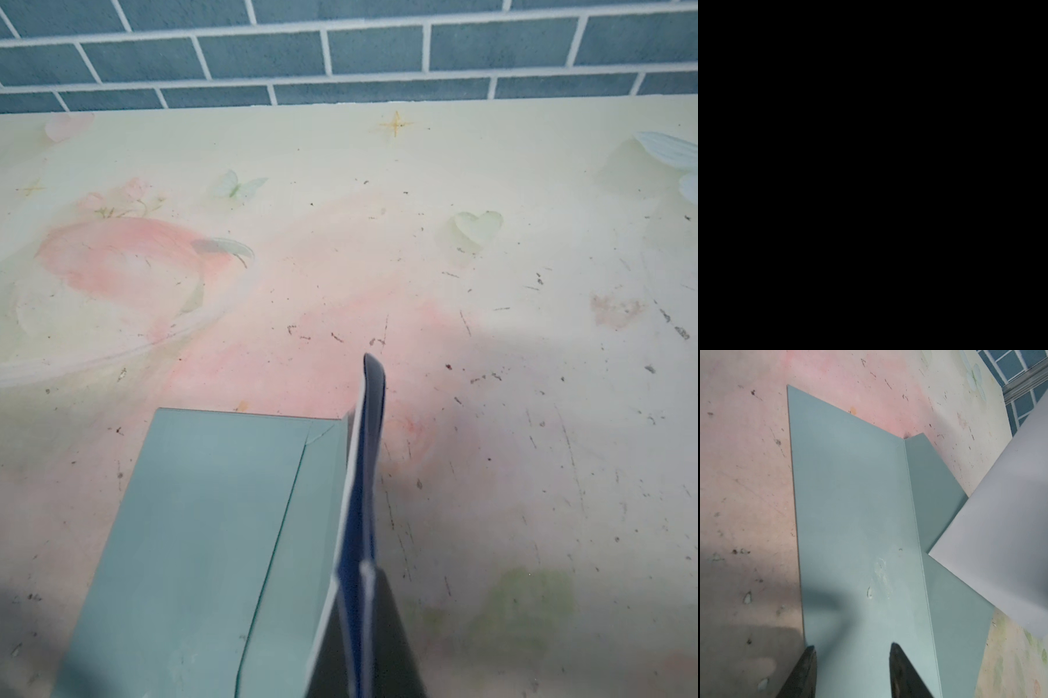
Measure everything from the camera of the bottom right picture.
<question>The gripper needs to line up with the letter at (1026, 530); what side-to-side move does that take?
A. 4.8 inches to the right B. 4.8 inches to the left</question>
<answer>A.</answer>
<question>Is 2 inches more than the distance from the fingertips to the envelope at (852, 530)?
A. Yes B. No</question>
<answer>B.</answer>
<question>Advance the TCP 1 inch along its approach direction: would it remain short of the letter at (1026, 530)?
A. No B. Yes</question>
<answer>B.</answer>
